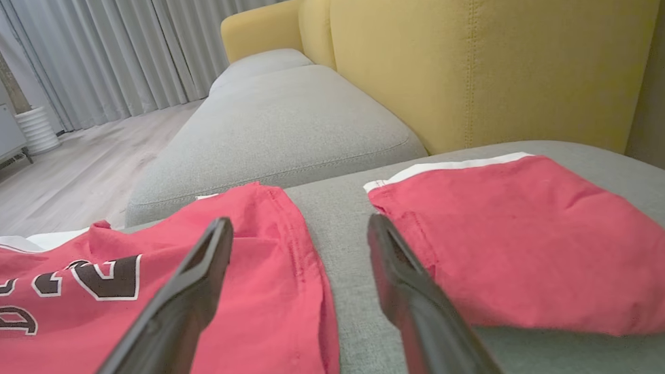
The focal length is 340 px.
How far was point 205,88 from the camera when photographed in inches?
133.41

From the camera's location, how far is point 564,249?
7.75 inches

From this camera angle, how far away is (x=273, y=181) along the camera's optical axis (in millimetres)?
557

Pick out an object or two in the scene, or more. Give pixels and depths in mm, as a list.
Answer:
- yellow backrest (472, 44): 500 mm
- garment (63, 321): 225 mm

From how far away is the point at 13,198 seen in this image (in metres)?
1.71

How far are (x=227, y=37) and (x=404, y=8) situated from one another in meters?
2.28

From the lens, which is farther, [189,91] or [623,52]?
[189,91]

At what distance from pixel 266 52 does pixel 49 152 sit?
2023 mm

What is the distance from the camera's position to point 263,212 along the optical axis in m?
0.31

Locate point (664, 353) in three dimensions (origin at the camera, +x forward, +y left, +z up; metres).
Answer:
(0.168, -0.161, -0.081)

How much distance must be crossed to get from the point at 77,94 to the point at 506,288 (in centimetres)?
413.7

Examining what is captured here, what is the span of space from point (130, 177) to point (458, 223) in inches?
72.35

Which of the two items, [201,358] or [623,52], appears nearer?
[201,358]

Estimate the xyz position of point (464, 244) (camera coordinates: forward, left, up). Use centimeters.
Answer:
(20.4, -7.7, -3.4)

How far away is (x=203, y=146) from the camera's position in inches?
25.74

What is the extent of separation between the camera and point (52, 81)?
10.058 ft

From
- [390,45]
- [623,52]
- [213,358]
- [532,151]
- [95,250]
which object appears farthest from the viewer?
[390,45]

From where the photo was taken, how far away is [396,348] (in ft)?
0.61
